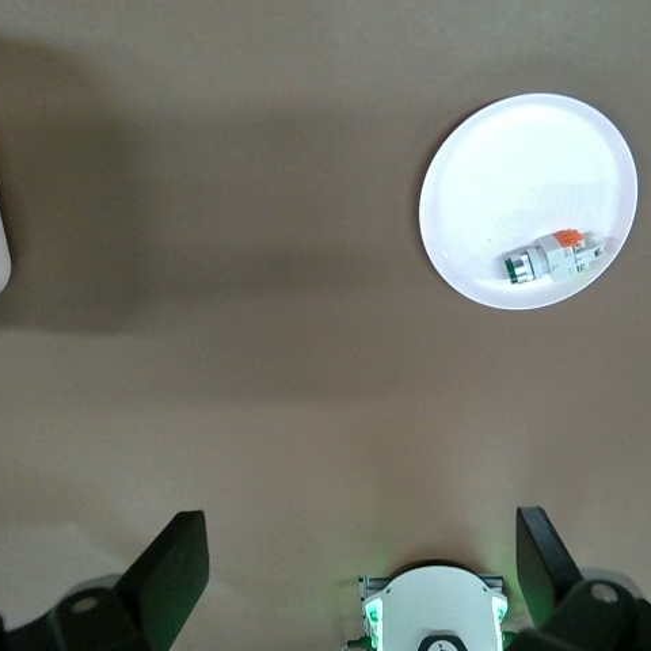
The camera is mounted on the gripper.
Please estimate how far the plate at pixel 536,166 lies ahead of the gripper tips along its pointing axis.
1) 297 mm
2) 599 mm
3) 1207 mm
1
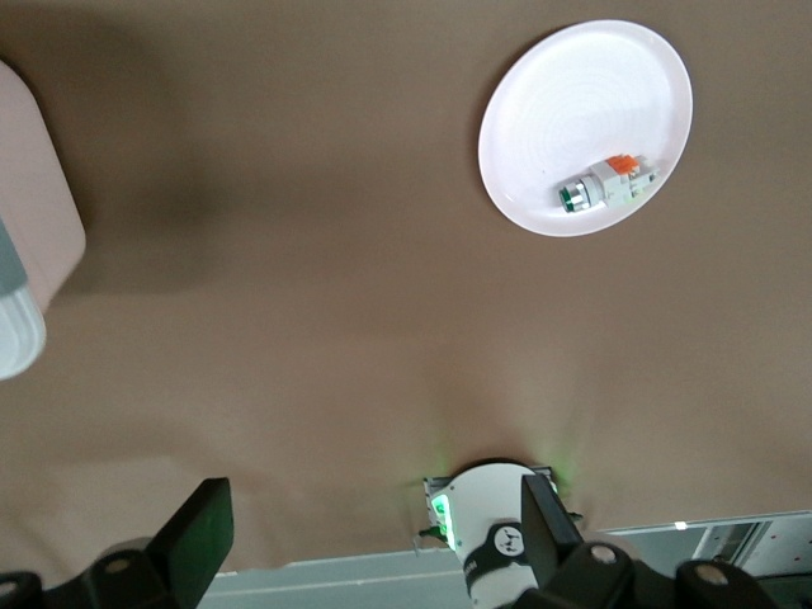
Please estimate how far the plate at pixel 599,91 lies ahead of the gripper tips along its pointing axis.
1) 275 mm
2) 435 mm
1
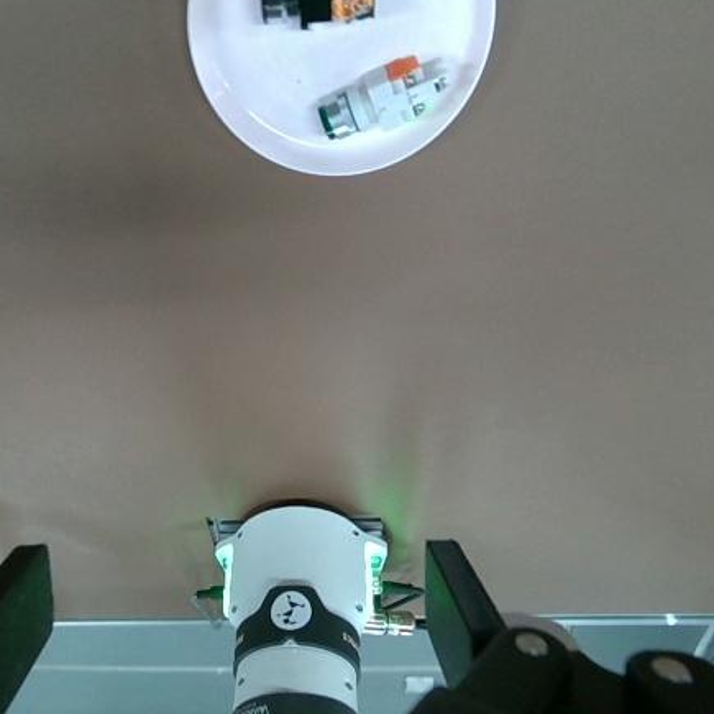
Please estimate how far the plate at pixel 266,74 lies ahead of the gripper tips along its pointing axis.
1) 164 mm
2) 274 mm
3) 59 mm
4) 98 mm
2
